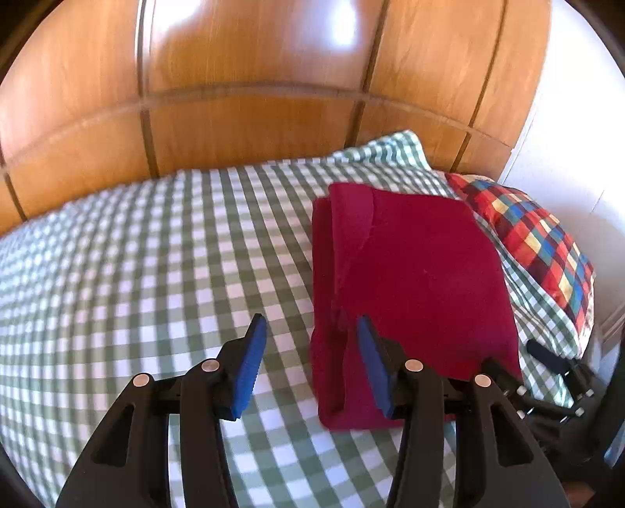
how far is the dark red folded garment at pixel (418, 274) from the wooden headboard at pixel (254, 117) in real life 365 mm.
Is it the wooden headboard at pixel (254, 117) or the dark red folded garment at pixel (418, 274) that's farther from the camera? The wooden headboard.
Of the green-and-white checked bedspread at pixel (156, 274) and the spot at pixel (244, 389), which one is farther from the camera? The green-and-white checked bedspread at pixel (156, 274).
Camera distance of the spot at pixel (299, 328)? 198 mm.
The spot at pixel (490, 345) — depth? 154 mm.
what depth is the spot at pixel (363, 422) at 120 mm.
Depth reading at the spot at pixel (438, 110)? 453 mm.
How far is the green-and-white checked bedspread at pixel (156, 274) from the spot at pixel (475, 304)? 304 mm.
